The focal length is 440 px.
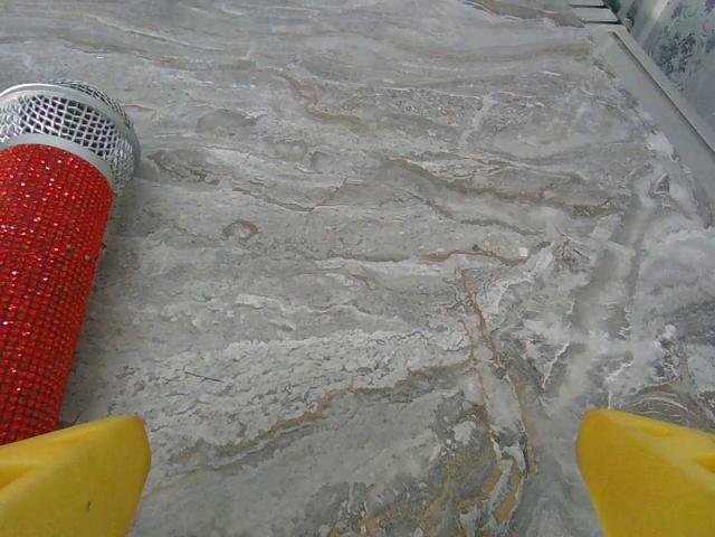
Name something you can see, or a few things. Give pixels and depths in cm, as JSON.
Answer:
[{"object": "red glittery tube", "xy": [45, 290], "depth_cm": 12.1}]

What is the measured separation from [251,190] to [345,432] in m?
0.118

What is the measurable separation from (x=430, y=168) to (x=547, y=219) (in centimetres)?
6.1

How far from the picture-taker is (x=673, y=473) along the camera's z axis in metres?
0.067

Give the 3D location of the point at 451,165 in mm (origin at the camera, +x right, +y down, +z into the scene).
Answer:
(47, -53, 223)

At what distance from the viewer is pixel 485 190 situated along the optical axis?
0.213 meters

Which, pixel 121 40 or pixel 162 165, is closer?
pixel 162 165

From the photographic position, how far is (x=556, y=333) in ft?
0.552

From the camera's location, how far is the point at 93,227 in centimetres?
14.1

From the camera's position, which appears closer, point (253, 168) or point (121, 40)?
point (253, 168)

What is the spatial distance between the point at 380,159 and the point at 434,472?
147 millimetres

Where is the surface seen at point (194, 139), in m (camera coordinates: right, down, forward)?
(-0.084, -0.066, 0.222)

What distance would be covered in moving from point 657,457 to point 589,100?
255mm

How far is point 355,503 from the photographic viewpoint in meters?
0.130

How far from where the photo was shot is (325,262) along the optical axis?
182 millimetres

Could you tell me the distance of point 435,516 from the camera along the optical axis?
0.425 feet

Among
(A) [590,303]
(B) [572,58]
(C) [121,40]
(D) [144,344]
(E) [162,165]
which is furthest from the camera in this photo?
(B) [572,58]

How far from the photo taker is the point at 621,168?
23.0cm
